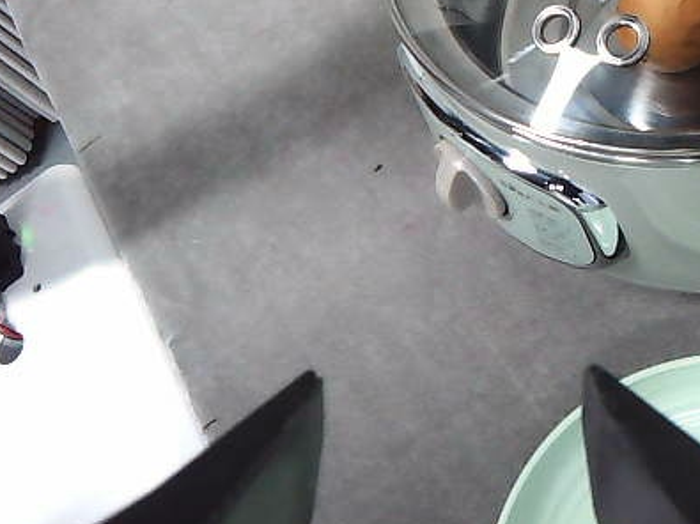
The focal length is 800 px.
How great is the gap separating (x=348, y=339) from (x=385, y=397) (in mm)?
38

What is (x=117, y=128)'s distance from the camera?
1.765 feet

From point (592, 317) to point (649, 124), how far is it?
9.1 cm

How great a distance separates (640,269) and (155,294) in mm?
279

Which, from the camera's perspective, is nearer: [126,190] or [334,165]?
[334,165]

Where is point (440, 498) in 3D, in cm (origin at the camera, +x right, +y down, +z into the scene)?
(4.0, 10.4, 36.1)

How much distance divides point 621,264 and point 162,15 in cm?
38.9

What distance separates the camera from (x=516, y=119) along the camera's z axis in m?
0.262

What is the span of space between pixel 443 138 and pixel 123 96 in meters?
0.311

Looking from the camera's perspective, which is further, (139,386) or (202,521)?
(139,386)

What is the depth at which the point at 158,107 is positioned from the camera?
0.531 metres

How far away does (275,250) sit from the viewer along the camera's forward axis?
449 mm

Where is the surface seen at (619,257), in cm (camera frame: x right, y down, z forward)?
(10.2, -0.1, 29.7)

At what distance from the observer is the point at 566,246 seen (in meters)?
0.299

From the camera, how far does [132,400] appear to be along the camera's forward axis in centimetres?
45.4

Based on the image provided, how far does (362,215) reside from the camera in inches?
17.06

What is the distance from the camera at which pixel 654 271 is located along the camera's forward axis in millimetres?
302

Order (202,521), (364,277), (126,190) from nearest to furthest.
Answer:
(202,521) → (364,277) → (126,190)

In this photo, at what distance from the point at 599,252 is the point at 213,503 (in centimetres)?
23.1

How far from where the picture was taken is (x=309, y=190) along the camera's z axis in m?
0.454

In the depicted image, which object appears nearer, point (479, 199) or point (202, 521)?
point (202, 521)

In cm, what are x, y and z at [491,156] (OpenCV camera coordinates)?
(5.0, -3.8, 28.0)

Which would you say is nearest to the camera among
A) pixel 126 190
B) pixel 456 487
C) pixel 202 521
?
pixel 202 521
